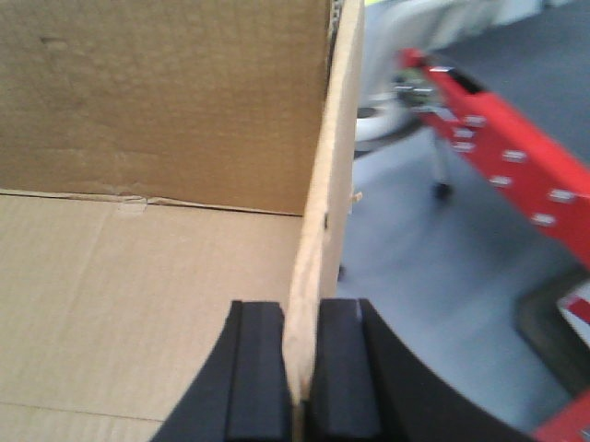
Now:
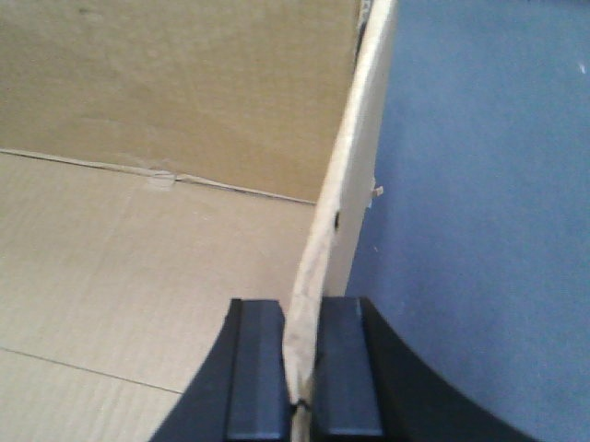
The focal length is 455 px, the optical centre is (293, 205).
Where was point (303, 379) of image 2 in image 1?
moved
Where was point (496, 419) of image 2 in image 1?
on the gripper
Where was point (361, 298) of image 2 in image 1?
on the gripper
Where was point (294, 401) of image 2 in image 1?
moved
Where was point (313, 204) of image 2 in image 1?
[299, 218]
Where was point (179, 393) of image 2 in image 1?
hidden
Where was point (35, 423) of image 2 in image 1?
out of view
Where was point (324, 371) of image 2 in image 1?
on the gripper
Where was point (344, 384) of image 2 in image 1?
on the gripper
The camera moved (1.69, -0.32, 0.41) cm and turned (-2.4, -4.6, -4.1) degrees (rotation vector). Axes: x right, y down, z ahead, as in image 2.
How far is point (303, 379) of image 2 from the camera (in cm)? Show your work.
In image 1: it moved, so can't triangulate
Estimated depth: about 9.0 cm
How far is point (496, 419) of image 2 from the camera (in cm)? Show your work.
In image 1: it moves with the camera, so can't triangulate
Estimated depth: about 7.2 cm
